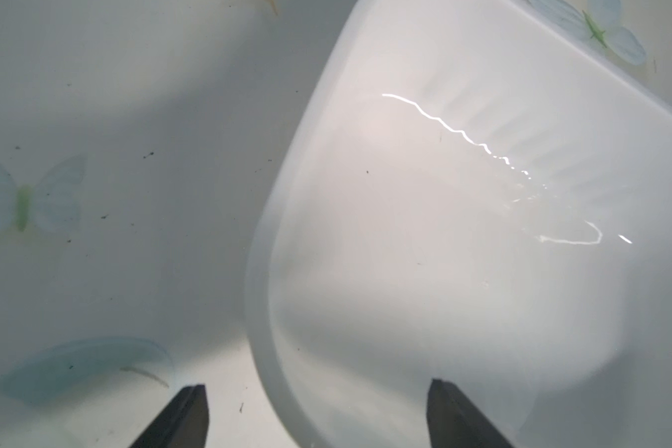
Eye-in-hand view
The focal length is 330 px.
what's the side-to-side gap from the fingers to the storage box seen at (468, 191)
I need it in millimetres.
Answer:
right: 81 millimetres
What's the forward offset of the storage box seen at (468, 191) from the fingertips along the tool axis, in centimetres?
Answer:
around 9.7 centimetres
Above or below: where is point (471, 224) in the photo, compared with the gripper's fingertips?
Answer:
above
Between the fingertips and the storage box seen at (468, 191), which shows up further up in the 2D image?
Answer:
the storage box seen at (468, 191)
